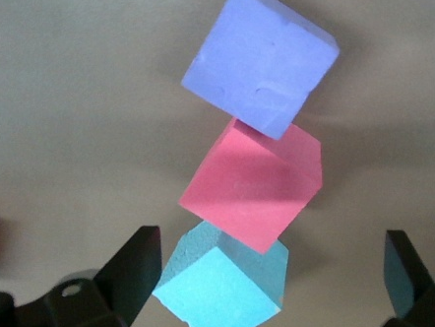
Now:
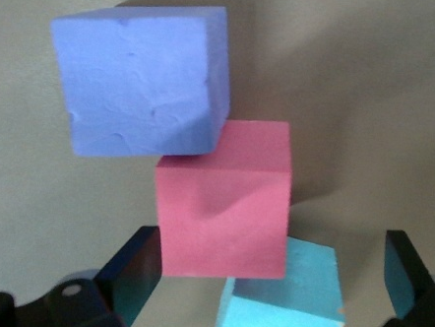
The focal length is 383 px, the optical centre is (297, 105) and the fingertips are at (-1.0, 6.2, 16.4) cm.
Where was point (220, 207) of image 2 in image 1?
[256, 180]
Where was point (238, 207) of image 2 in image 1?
[269, 187]
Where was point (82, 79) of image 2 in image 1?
[226, 38]
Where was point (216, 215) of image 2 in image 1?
[249, 184]
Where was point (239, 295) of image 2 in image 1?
[220, 248]
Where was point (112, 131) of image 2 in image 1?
[219, 84]
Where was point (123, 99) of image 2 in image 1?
[244, 69]
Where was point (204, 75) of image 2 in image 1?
[311, 88]
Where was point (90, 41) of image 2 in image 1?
[252, 18]
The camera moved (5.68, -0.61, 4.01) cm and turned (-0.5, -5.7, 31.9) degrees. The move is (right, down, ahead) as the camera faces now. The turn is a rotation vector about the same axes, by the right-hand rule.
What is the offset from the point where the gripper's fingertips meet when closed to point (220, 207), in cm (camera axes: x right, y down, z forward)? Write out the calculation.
Match in image 1: (256, 180)
Lens distortion: small
Without the rotation = (256, 180) rotated by (0.5, 5.7, -31.9) degrees = (337, 177)
Disparity in x = 337 − 220 = 117 px
Pixels from centre = 337 − 297 = 40 px
Depth = (focal length × move right − pixels from centre × move ahead) / disparity = (383 × 5.68 − 40 × 4.01) / 117 = (2175.44 − 160.4) / 117 = 2015.04 / 117 = 17.2 cm
Right of the camera = (x − centre x) × depth / focal length = (220 − 297) × 17.2 / 383 = -3.5 cm
Down from the camera = (y − centre y) × depth / focal length = (207 − 105) × 17.2 / 383 = 4.6 cm
Offset = (right, down, depth) − fingertips = (-3.5, 4.6, 17.2) − (-1.0, 6.2, 16.4) = (-2.5, -1.6, 0.8) cm
Between the fingers? maybe
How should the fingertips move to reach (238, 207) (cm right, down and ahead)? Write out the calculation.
Match in image 1: (269, 187)
Lens distortion: small
Without the rotation = (269, 187) rotated by (0.5, 5.7, -31.9) degrees = (352, 176)
Disparity in x = 352 − 238 = 114 px
Pixels from centre = 352 − 297 = 55 px
Depth = (focal length × move right − pixels from centre × move ahead) / disparity = (383 × 5.68 − 55 × 4.01) / 114 = (2175.44 − 220.55) / 114 = 1954.89 / 114 = 17.1 cm
Right of the camera = (x − centre x) × depth / focal length = (238 − 297) × 17.1 / 383 = -2.6 cm
Down from the camera = (y − centre y) × depth / focal length = (207 − 105) × 17.1 / 383 = 4.6 cm
Offset = (right, down, depth) − fingertips = (-2.6, 4.6, 17.1) − (-1.0, 6.2, 16.4) = (-1.6, -1.6, 0.7) cm
Between the fingers? maybe
